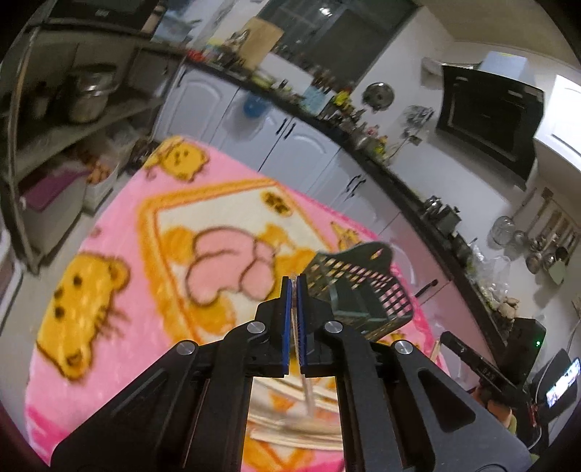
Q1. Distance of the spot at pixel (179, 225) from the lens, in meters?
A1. I'd say 0.314 meters.

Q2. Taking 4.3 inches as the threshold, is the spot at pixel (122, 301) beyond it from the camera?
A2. Yes.

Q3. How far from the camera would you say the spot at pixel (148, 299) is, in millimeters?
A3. 206 millimeters or so.

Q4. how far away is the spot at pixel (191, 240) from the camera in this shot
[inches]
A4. The depth is 12.1 inches.

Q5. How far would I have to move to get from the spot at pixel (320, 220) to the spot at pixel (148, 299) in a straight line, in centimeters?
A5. Straight line: 49.1 centimeters.

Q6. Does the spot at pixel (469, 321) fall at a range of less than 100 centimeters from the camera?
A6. Yes.

